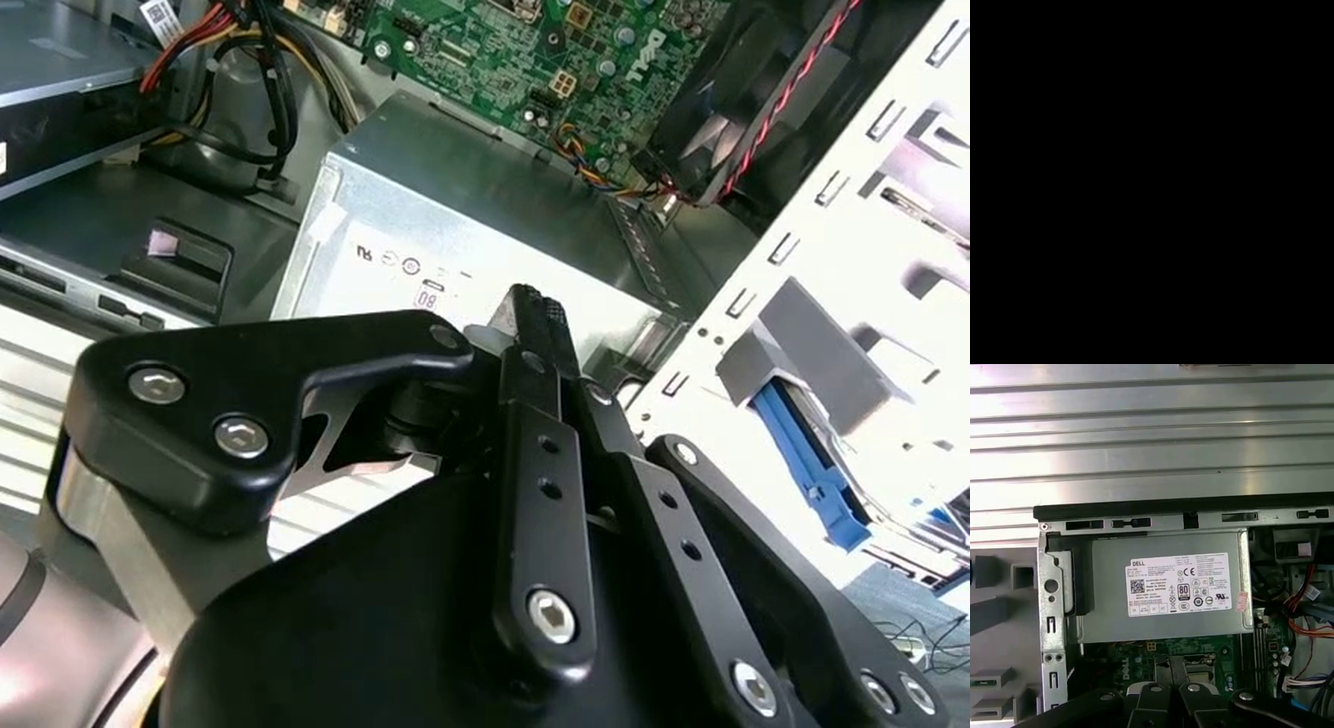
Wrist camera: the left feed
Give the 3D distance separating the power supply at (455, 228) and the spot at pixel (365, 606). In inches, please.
6 inches.
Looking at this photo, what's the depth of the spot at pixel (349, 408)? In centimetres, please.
10 centimetres.
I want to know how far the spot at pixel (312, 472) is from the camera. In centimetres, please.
9 centimetres.
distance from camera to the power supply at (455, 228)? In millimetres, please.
208 millimetres.
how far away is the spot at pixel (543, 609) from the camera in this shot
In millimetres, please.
64 millimetres.
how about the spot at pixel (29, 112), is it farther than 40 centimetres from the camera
Nope.
